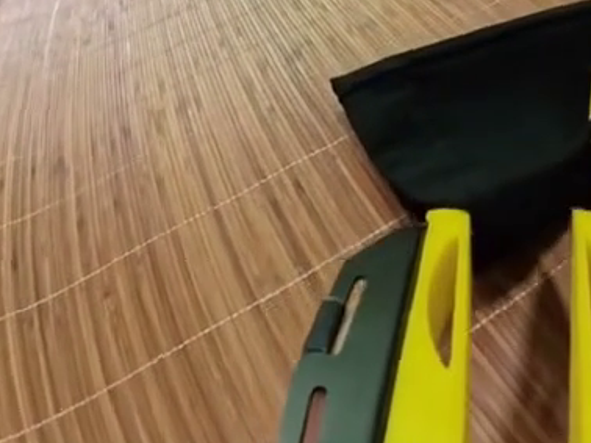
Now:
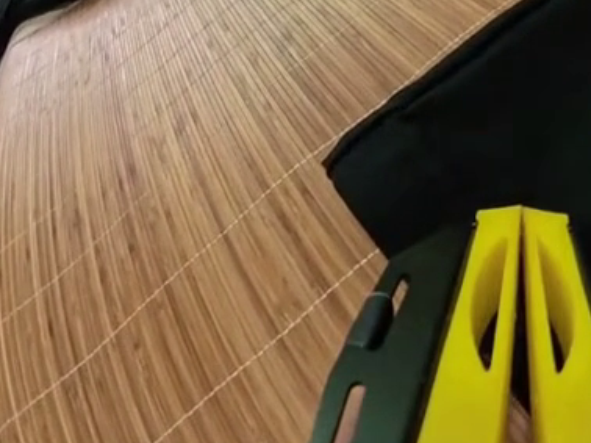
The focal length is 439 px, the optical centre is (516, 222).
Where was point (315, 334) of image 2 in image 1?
[291, 306]
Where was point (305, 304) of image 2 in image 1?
[286, 280]
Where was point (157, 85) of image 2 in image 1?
[162, 64]
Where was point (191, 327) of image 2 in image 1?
[169, 284]
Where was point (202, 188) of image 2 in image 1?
[198, 166]
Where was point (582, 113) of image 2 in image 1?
[540, 167]
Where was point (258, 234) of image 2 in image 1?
[250, 214]
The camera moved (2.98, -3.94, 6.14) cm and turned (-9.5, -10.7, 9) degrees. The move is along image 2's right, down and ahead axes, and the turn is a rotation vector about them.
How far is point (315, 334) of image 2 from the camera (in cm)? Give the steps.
Same point in image 1: (291, 306)
Lens distortion: too large to triangulate
Depth by eye ~ 24.4 cm
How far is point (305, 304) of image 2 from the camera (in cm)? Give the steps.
Same point in image 1: (286, 280)
Lens distortion: too large to triangulate
Depth by eye ~ 25.2 cm
